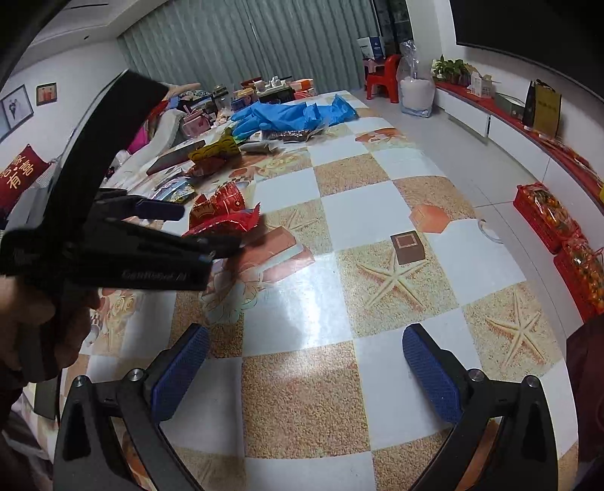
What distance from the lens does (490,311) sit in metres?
0.100

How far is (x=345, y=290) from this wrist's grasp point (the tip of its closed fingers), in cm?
3.0

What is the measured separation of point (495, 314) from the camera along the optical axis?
97 millimetres

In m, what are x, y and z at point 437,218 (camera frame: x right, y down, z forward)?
(0.099, -0.030, 0.152)

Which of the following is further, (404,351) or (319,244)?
(319,244)

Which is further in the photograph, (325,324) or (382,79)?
(382,79)

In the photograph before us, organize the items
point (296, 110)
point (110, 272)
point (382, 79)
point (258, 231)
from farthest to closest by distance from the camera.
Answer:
point (382, 79), point (296, 110), point (258, 231), point (110, 272)

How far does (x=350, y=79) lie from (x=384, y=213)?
3.232 m

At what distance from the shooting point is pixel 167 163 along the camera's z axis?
41.4 cm

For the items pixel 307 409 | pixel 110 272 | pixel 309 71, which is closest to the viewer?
pixel 110 272

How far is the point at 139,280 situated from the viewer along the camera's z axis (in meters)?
0.089

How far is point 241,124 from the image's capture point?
34.8 cm

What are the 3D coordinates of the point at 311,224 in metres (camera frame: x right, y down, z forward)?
(0.005, -0.026, 0.181)

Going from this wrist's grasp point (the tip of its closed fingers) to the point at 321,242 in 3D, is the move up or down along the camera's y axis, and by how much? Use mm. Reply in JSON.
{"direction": "up", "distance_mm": 48}

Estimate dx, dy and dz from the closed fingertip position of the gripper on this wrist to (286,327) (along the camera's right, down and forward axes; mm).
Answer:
(-12, 4, 3)

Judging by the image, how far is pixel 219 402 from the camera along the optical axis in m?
0.110

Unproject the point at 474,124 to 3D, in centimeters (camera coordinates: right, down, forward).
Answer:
(120.1, -94.7, 111.0)

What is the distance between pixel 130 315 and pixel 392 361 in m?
0.220

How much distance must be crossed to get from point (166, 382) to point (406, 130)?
1853 mm

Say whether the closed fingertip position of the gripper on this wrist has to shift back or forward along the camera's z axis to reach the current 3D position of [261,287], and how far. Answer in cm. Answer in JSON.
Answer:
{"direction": "forward", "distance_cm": 2.6}

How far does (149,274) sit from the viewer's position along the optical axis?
3.65 inches

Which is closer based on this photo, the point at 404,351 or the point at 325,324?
the point at 404,351

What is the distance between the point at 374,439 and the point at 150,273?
0.433 ft

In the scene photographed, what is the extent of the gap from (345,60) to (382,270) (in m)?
3.273

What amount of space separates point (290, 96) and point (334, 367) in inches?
42.59

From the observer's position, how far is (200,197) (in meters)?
0.219

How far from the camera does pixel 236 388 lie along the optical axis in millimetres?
114
